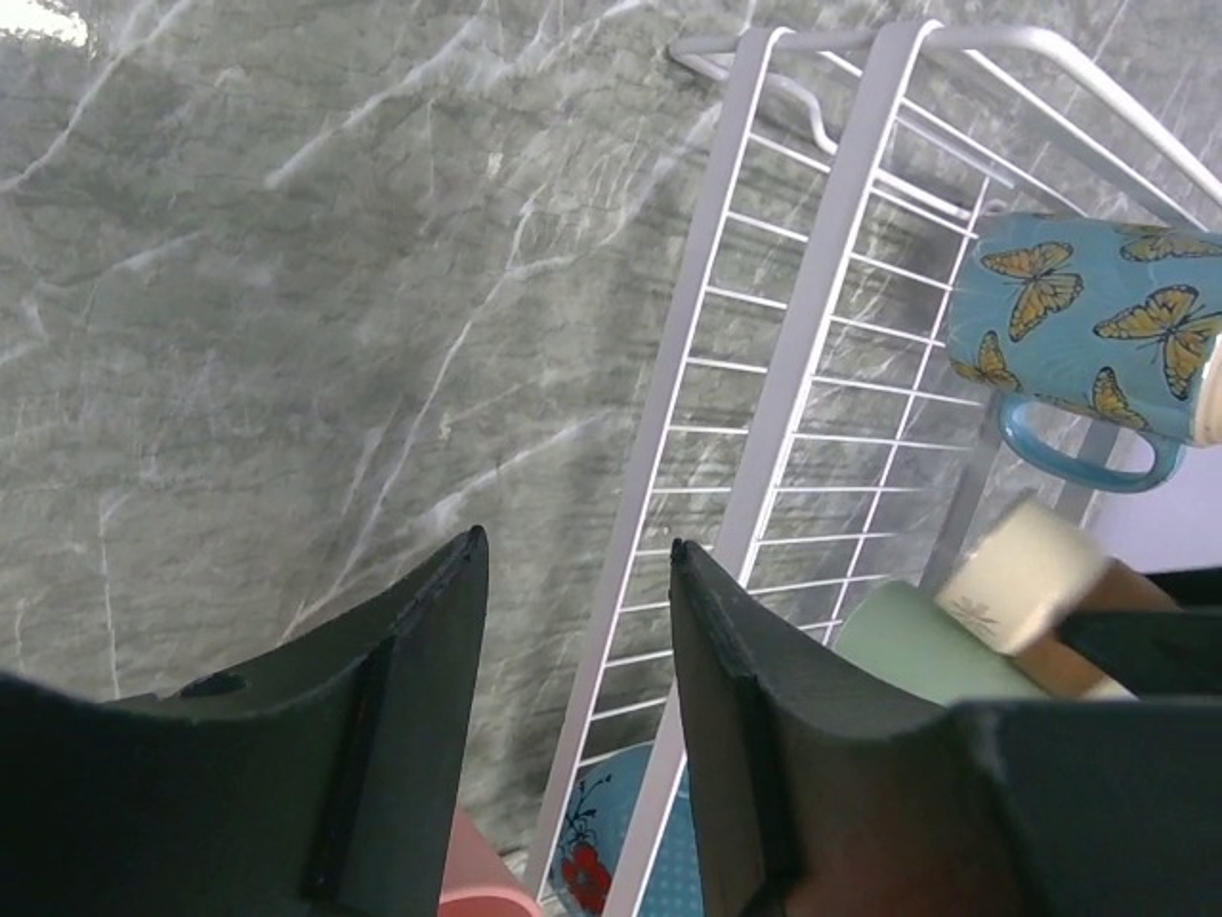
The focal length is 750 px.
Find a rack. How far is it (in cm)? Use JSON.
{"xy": [829, 478], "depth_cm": 43.5}
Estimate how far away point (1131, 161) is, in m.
0.51
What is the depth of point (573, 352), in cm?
29.9
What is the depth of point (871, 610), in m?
0.42
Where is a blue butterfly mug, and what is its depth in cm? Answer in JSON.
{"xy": [1083, 316], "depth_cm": 32.4}
